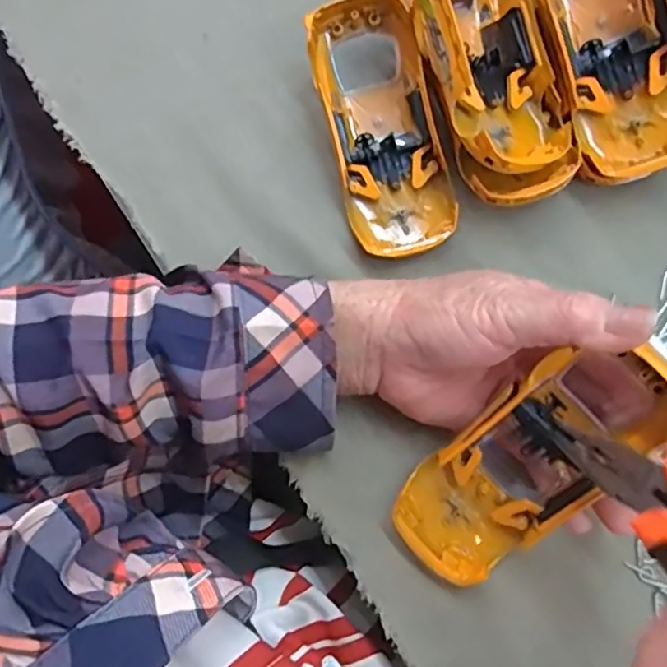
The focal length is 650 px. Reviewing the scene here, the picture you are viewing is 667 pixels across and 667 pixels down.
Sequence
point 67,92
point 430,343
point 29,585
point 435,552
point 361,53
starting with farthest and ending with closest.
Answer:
point 67,92, point 361,53, point 435,552, point 430,343, point 29,585

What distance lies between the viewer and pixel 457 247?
32.5 cm

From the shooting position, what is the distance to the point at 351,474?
313 millimetres

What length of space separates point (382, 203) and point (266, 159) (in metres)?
0.071

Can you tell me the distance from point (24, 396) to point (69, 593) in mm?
107

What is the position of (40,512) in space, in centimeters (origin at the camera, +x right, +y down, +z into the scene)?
(-8.6, 5.3, 19.2)

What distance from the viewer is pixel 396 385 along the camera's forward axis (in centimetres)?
28.2

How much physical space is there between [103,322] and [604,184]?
0.248 meters

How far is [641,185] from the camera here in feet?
1.064

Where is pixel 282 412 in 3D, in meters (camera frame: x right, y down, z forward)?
(-0.022, 0.034, 0.284)

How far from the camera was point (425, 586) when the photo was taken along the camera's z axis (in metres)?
0.301

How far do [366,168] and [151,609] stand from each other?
228 millimetres

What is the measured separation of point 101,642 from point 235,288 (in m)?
0.144

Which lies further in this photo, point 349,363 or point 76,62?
point 76,62

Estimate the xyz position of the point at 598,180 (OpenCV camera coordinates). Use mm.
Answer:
(131, -76, 322)

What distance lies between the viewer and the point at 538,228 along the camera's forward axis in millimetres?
327

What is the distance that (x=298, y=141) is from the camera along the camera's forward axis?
353 millimetres

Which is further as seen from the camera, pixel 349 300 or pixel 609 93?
pixel 609 93

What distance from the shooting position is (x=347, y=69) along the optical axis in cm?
34.7

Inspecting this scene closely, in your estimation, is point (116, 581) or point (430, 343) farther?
point (430, 343)

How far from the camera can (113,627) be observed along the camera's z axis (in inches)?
7.69

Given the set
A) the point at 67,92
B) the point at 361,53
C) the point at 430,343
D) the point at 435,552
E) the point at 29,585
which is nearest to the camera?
the point at 29,585

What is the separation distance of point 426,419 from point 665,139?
0.177 m
